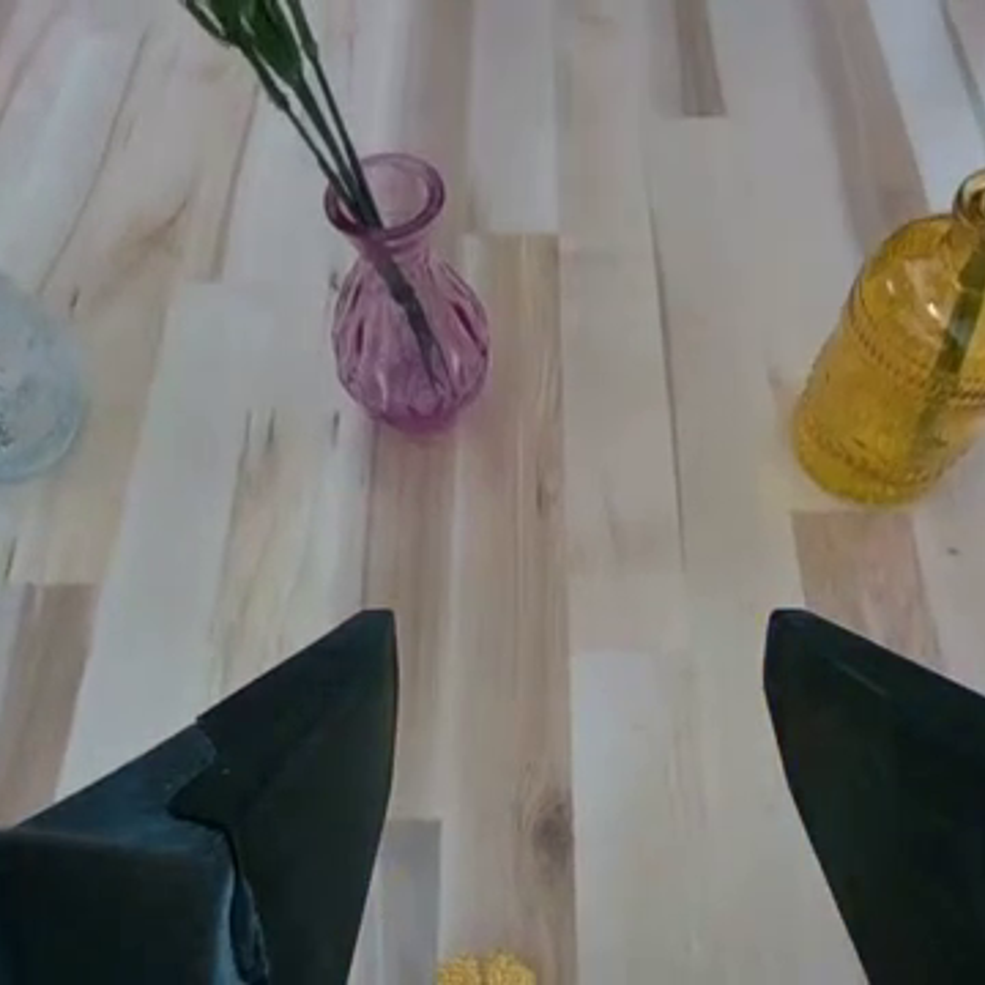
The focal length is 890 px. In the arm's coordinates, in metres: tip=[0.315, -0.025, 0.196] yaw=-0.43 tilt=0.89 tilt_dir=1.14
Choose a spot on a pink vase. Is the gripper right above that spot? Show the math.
Pink vase: pixel (411, 316)
Going straight down, the gripper lands at: (535, 886)
Offset right in the picture ≈ -0.042 m
Offset up in the picture ≈ 0.175 m
Picture right, in the arm's axes = (cos(yaw), sin(yaw)) = (cos(-0.43), sin(-0.43)) = (0.909, -0.417)
Picture up, in the arm's axes = (-sin(yaw), cos(yaw)) = (0.417, 0.909)
Move = offset right · picture right + offset up · picture up = -0.042 · (0.909, -0.417) + 0.175 · (0.417, 0.909) = (0.035, 0.177) m
Target = tip + move = (0.315, -0.025) + (0.035, 0.177) = (0.350, 0.152) m
Distance to move = √(0.035² + 0.177²) = 0.180 m
Lined up (within 0.02 m)? 0.180 ≥ 0.02, so no
